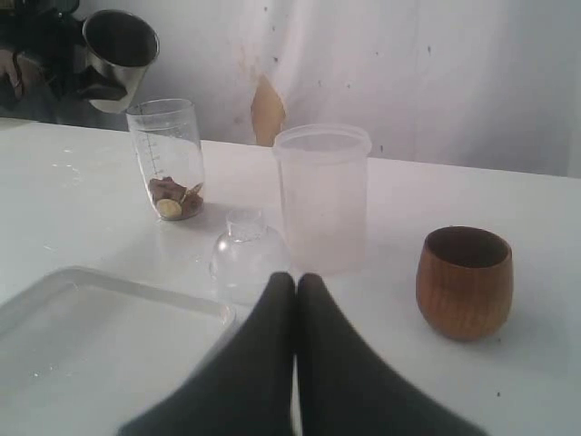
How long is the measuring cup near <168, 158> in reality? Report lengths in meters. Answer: 0.160
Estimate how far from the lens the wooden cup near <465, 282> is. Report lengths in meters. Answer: 0.350
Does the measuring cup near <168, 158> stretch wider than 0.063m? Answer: yes
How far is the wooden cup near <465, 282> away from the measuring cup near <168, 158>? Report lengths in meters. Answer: 0.377
